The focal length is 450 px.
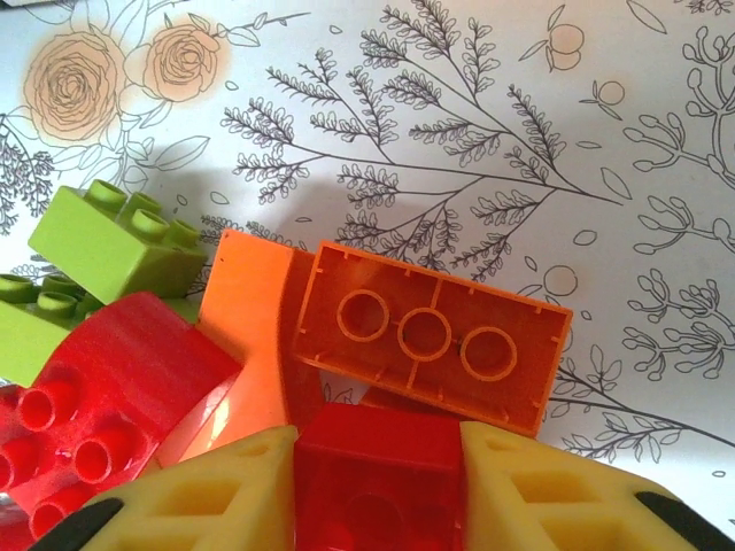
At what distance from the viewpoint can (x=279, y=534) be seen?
7.6 cm

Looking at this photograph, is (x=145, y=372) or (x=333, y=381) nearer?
(x=145, y=372)

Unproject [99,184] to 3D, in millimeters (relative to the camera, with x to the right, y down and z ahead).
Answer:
(-73, -25, 120)

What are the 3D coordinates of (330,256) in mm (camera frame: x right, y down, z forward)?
(-10, -5, 114)

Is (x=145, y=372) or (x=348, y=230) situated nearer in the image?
(x=145, y=372)

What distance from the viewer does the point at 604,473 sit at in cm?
6.8

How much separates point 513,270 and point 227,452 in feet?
0.292

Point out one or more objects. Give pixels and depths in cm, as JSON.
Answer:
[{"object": "upturned orange lego", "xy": [431, 333], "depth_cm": 11.1}, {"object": "green lego", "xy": [115, 241], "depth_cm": 11.4}, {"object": "red lego", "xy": [373, 459], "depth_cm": 7.9}]

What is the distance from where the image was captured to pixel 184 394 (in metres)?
0.094

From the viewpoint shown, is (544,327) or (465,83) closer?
(544,327)

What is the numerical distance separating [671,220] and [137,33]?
0.583ft

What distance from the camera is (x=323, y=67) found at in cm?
14.0

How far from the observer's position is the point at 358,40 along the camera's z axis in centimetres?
13.8

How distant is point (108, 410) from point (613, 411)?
0.411ft

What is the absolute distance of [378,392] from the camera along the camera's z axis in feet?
0.412

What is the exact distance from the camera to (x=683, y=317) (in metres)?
0.121

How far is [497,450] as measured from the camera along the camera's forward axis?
0.078 meters

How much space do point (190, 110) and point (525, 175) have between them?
10.9 cm
